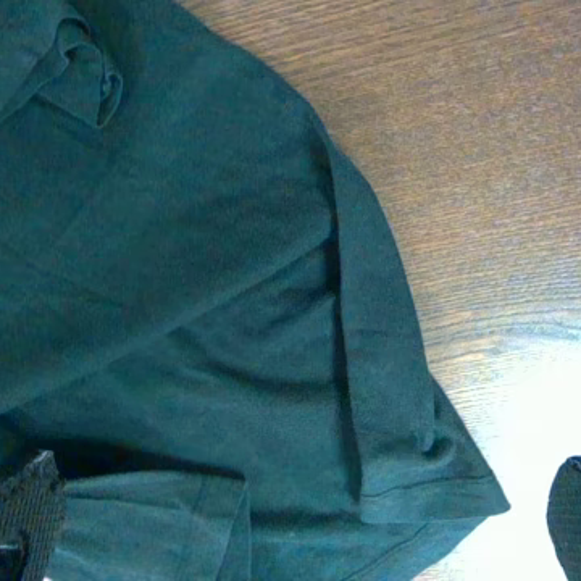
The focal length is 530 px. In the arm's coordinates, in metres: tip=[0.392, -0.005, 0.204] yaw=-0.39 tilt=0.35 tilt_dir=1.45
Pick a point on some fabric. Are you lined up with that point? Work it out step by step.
Fabric: pixel (100, 283)
Going straight down, the gripper lands at: (342, 317)
Error right in the picture ~ -0.149 m
Error up in the picture ~ 0.017 m
Picture right, in the arm's axes = (cos(yaw), sin(yaw)) = (cos(-0.39), sin(-0.39)) = (0.925, -0.380)
Picture up, in the arm's axes = (-sin(yaw), cos(yaw)) = (0.380, 0.925)
Move = error right * picture right + error up * picture up = -0.149 * (0.925, -0.380) + 0.017 * (0.380, 0.925) = (-0.131, 0.072) m
Target = tip + move = (0.392, -0.005) + (-0.131, 0.072) = (0.261, 0.067) m
Distance to move = sqrt((-0.131)**2 + 0.072**2) = 0.149 m
Lined up (within 0.02 m)? 0.149 >= 0.02, so no
